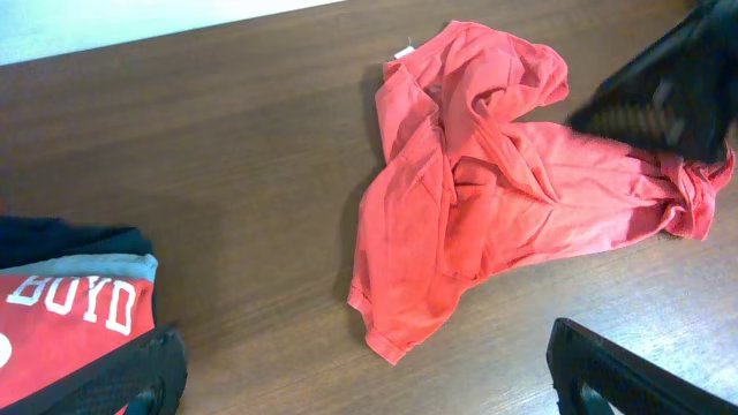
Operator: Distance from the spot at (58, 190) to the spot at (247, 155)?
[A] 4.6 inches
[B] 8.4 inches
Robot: B
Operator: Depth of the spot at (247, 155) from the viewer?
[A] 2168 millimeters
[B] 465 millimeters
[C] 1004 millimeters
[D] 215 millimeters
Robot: B
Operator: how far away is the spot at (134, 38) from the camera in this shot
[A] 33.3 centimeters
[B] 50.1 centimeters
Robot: B
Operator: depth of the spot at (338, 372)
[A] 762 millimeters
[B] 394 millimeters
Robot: B
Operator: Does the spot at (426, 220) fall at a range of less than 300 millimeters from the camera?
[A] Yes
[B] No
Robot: B
